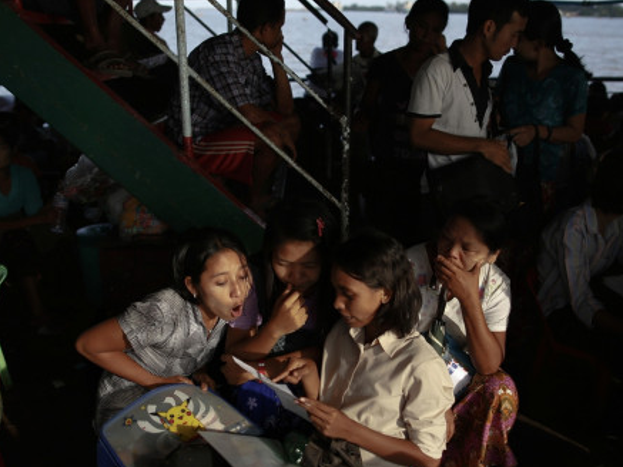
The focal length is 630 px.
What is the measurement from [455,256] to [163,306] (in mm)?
1235

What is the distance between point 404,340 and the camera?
7.46 feet

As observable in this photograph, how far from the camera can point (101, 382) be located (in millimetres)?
2638

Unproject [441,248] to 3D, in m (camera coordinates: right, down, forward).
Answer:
(0.57, 0.07, 2.78)

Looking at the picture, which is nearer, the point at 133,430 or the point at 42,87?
the point at 133,430

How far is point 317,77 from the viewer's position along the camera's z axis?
710 centimetres

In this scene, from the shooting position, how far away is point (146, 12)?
18.7 feet

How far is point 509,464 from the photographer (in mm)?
2643

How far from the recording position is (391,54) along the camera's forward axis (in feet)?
15.5

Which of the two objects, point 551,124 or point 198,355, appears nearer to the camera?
point 198,355

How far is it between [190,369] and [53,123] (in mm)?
1521

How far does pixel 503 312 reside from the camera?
2741 mm

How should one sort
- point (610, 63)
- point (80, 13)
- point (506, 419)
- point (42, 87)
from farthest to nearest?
point (610, 63), point (80, 13), point (42, 87), point (506, 419)

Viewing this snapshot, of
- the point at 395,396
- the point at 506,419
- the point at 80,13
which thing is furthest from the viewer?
the point at 80,13

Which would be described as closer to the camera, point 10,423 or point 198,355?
point 198,355

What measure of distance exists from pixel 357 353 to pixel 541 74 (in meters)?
2.23

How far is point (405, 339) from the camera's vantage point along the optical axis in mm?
2277

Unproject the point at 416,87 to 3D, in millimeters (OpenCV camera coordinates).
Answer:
(545, -752, 3309)

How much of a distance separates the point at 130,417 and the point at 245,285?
668mm

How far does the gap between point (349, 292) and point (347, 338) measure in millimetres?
291

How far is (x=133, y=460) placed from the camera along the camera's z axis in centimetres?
220

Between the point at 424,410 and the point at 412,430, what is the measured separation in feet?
0.28

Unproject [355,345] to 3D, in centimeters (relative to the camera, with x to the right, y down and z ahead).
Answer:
(17, 42, 239)
